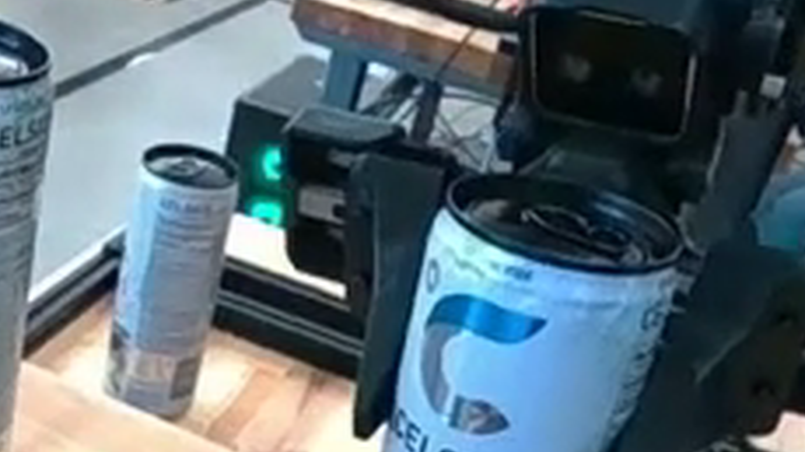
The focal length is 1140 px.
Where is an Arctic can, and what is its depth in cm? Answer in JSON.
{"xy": [190, 176], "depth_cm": 62.8}
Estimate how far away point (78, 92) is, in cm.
341.8
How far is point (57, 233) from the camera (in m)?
2.64
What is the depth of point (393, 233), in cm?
30.9
